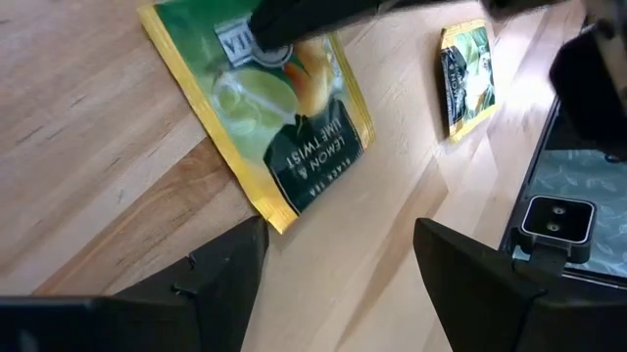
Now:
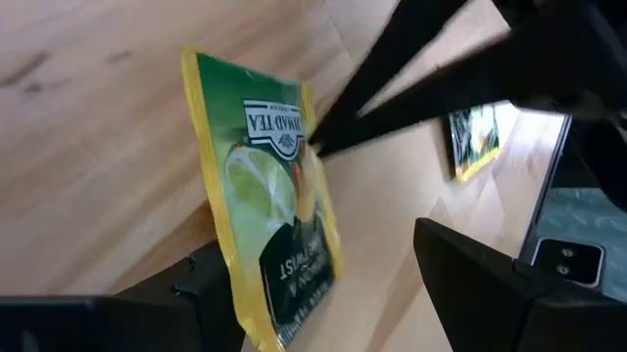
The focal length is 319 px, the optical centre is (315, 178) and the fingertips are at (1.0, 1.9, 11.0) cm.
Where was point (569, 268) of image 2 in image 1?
[559, 225]
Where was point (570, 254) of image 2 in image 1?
[561, 212]
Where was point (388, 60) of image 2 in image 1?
out of view
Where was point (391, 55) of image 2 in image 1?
out of view
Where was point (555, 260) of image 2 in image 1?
[546, 218]
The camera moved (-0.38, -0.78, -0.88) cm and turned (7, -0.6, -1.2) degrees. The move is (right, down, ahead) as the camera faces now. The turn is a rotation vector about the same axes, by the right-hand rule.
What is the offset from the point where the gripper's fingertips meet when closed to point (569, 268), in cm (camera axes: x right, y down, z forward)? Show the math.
Match in image 1: (559, 225)
Lens distortion: small
Without the rotation = (559, 225) rotated by (-7, 0.6, 1.2) degrees = (570, 272)
Shift in y = 272 − 268 = 4 px, too small to triangulate
Depth ≈ 25.7 cm
Right of the camera ≈ 20.8 cm
Down from the camera ≈ 7.4 cm
Offset = (right, down, depth) − fingertips = (20.8, 7.4, 25.7) − (1.0, 1.9, 11.0) = (19.8, 5.5, 14.7) cm
Between the fingers? no
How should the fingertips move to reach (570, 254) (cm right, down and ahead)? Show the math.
Match in image 1: (561, 212)
Lens distortion: small
Without the rotation = (561, 212) rotated by (-7, 0.6, 1.2) degrees = (571, 258)
Shift in y = 258 − 254 = 4 px, too small to triangulate
Depth ≈ 26.5 cm
Right of the camera ≈ 21.5 cm
Down from the camera ≈ 6.4 cm
Offset = (right, down, depth) − fingertips = (21.5, 6.4, 26.5) − (1.0, 1.9, 11.0) = (20.5, 4.5, 15.5) cm
Between the fingers? no
